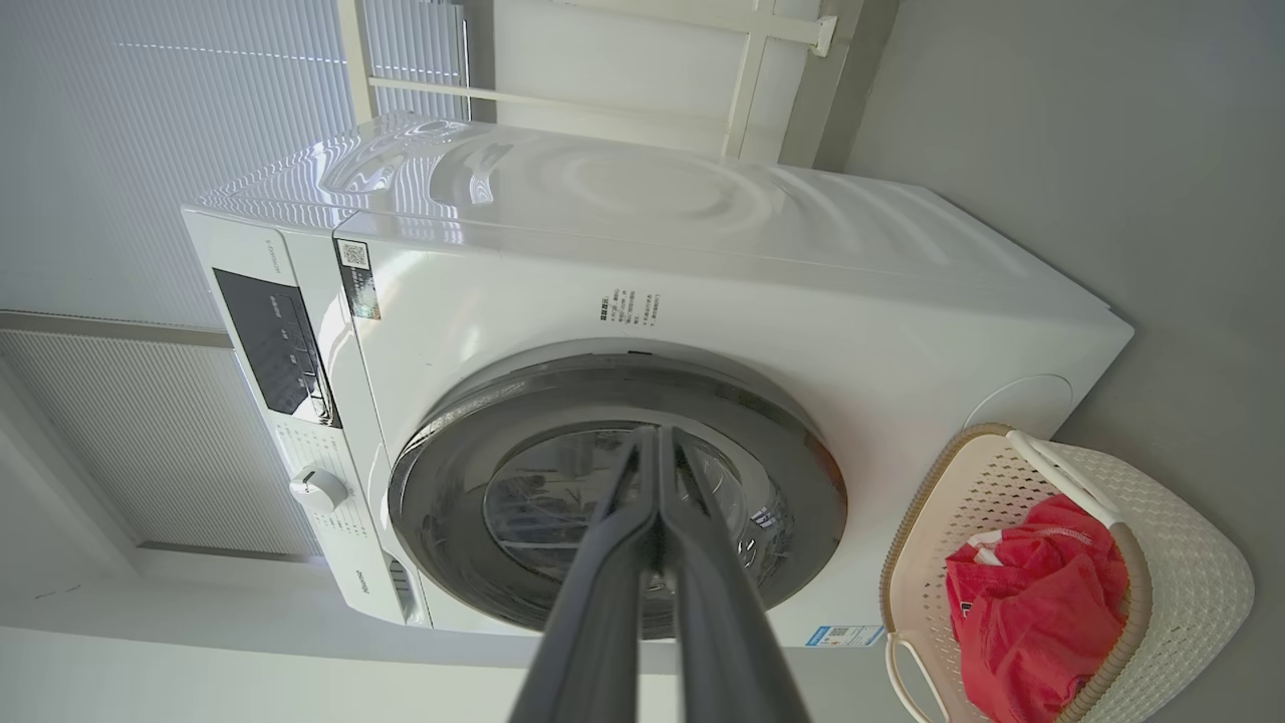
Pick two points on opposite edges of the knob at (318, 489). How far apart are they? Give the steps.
Actual size: about 5.4 cm
Opposite edges: (301, 472), (336, 507)
Apparent size = sqrt((336 - 301)^2 + (507 - 472)^2) = 49 px
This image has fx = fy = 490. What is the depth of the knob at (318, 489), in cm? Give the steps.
Distance from the camera = focal length * actual size / apparent size = 490 * 5.4 / 49 = 54.0 cm
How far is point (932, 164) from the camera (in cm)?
74.4
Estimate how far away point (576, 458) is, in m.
0.506
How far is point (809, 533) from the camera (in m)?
0.516
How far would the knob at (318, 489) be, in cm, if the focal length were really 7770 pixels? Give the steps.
Distance from the camera = focal length * actual size / apparent size = 7770 * 5.4 / 49 = 856.3 cm
